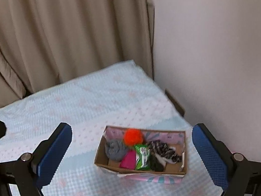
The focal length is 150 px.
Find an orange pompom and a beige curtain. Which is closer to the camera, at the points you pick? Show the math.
Orange pompom: pixel (133, 136), depth ≈ 51.3 cm
Beige curtain: pixel (32, 1), depth ≈ 68.9 cm
Compare the depths: 51.3 < 68.9
Closer to the camera: orange pompom
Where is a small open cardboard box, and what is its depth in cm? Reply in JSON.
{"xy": [184, 156], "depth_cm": 44.6}
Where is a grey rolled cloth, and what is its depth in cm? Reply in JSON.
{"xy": [115, 149], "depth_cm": 51.4}
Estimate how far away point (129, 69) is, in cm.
99.4
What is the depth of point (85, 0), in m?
0.804
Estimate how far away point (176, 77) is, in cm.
89.0
